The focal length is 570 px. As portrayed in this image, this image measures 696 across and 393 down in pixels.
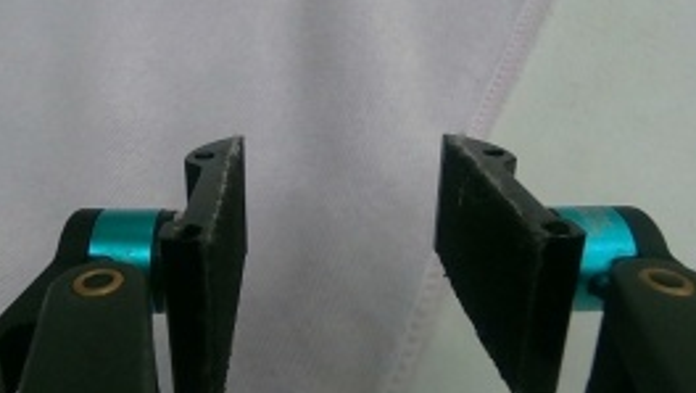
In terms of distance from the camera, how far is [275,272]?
138mm

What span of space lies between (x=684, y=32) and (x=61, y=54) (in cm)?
18.6

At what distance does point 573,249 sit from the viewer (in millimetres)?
74

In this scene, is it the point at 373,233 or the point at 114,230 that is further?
the point at 373,233

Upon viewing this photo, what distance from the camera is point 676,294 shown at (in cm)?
7.1

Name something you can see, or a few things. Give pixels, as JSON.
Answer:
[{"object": "stitched hem", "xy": [438, 294]}]

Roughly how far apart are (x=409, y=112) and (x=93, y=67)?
96 mm

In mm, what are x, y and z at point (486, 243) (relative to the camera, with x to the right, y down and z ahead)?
(20, 7, 88)

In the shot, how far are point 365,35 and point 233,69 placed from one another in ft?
0.14

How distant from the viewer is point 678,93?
6.48 inches

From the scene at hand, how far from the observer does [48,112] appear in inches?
6.20

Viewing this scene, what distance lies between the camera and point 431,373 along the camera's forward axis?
0.13m

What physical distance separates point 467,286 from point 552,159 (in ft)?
0.24

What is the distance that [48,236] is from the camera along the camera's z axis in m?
0.14

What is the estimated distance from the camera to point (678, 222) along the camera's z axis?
0.483 ft

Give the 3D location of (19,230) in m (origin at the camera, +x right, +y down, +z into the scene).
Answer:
(-0.085, 0.009, 0.140)

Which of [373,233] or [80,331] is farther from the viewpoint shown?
[373,233]

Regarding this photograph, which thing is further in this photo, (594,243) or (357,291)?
(357,291)
